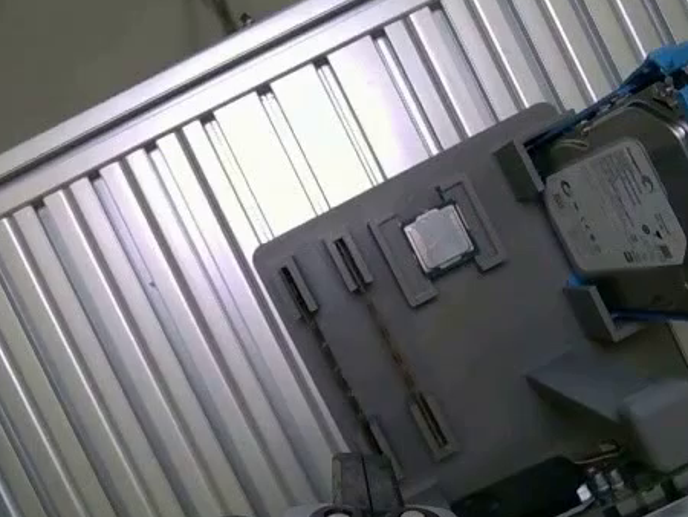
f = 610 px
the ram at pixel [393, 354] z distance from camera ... 36.5 cm
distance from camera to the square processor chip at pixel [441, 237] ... 35.9 cm
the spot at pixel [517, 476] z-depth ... 33.9 cm
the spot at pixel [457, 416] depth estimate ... 36.7 cm
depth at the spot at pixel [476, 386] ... 36.8 cm
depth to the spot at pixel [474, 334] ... 36.9 cm
